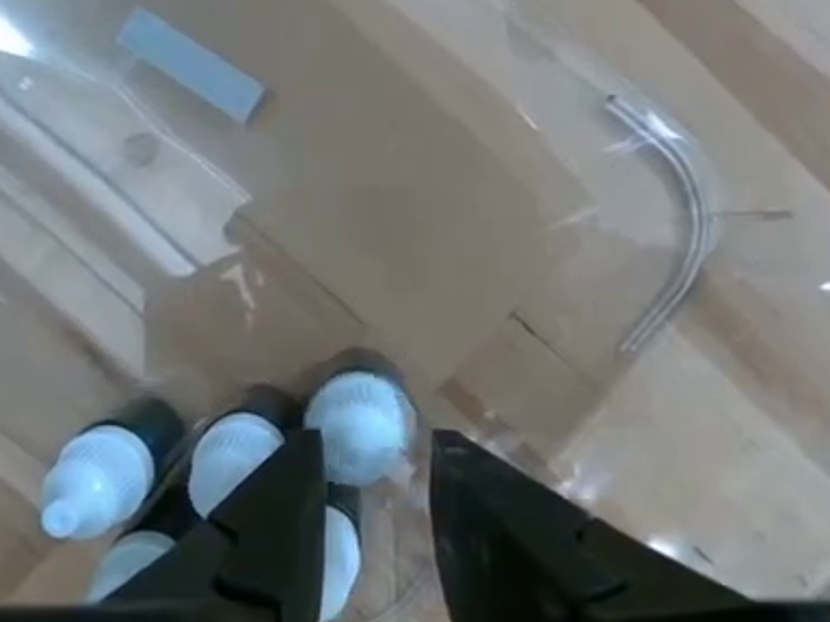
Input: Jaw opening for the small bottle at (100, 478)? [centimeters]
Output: about 1.8cm
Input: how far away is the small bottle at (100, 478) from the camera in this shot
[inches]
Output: about 5.0in
